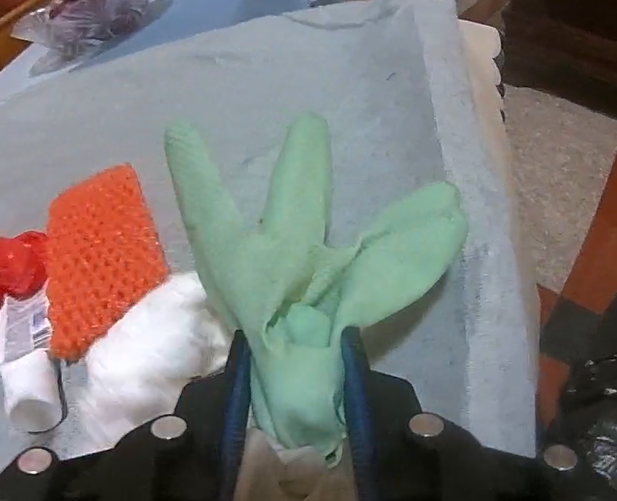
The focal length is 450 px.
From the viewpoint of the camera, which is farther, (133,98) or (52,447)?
(133,98)

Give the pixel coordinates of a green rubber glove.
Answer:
(316, 241)

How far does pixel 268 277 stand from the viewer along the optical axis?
0.402 feet

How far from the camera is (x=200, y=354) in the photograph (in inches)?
6.16

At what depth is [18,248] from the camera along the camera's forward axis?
0.220m

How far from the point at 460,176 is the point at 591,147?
981mm

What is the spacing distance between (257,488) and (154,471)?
38mm

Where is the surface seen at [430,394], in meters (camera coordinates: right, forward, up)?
(0.042, 0.144, -0.049)

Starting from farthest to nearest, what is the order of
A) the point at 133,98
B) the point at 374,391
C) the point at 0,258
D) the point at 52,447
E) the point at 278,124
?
the point at 133,98, the point at 278,124, the point at 0,258, the point at 52,447, the point at 374,391

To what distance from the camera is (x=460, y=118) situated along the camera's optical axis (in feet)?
0.710

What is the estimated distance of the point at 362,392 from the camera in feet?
0.300

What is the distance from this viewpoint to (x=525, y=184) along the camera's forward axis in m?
0.895

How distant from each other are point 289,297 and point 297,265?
1.0 cm

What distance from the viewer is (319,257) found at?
4.95 inches

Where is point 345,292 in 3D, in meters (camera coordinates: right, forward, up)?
(0.010, 0.123, -0.011)

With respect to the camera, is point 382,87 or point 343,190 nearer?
point 343,190

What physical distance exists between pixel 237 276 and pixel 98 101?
362 millimetres

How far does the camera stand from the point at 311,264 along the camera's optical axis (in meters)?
0.123
